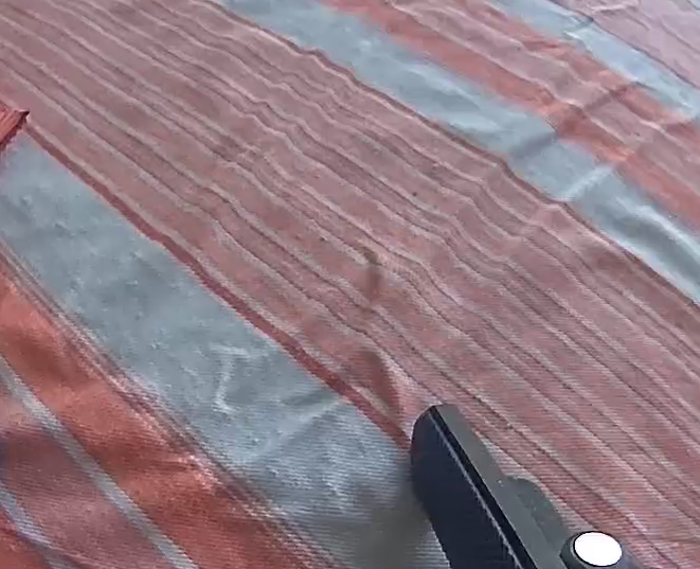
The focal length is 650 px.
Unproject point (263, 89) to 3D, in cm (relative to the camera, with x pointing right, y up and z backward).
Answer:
(-2.3, 5.5, -17.7)

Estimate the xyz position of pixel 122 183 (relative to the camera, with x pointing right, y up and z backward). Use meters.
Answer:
(-0.055, 0.024, -0.150)

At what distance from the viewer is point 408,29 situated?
20.6 centimetres

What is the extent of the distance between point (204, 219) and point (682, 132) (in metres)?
0.16

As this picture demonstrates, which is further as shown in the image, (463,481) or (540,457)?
(540,457)

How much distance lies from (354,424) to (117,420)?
0.149 ft

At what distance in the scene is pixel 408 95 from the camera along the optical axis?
18.5 cm

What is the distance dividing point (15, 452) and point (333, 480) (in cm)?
6.0

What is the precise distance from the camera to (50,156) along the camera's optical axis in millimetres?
152

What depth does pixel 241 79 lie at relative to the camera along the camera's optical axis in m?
0.18

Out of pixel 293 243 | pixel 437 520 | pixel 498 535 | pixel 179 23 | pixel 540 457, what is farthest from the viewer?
pixel 179 23

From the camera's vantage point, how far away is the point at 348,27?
0.20 metres

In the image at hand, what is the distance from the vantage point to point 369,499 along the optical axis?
11.6cm

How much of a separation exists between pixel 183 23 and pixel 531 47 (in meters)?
0.12

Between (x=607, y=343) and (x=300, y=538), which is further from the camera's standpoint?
(x=607, y=343)

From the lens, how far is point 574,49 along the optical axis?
0.22 meters

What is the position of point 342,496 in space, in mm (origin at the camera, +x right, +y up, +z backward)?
(0, -39, -116)

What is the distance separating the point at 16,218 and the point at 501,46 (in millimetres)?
163

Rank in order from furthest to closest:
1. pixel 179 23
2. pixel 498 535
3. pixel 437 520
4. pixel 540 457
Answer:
pixel 179 23, pixel 540 457, pixel 437 520, pixel 498 535

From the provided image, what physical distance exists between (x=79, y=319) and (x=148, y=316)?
0.048ft

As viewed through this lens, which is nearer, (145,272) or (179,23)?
(145,272)

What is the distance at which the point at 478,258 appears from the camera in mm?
153

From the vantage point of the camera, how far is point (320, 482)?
0.382 ft
